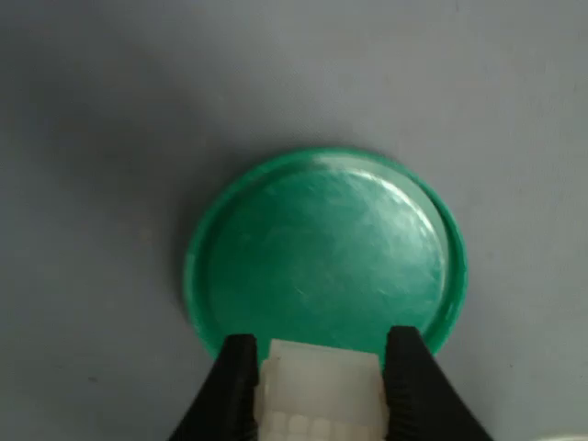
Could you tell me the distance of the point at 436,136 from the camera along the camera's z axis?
169 mm

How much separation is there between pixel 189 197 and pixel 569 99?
0.118 m

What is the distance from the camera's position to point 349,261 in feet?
0.580

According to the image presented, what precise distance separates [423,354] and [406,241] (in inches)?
2.91

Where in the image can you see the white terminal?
(321, 385)

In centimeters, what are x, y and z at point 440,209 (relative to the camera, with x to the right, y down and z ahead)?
(4.6, -0.3, 17.5)

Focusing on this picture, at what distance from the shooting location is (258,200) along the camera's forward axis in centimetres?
17.2

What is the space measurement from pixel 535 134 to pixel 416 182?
38 mm

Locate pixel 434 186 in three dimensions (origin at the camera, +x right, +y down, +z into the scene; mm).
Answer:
(43, -10, 174)

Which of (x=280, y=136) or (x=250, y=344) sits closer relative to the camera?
(x=250, y=344)

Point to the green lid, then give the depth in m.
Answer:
(321, 247), 0.175 m

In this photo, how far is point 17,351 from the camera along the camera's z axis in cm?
19.1

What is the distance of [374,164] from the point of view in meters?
0.170

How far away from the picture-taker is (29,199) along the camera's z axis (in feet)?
0.569

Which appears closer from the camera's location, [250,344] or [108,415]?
[250,344]

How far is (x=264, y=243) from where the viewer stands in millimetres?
175

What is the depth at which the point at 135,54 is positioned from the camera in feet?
0.526

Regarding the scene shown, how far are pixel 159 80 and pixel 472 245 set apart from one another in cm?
10.9

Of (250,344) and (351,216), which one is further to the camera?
(351,216)
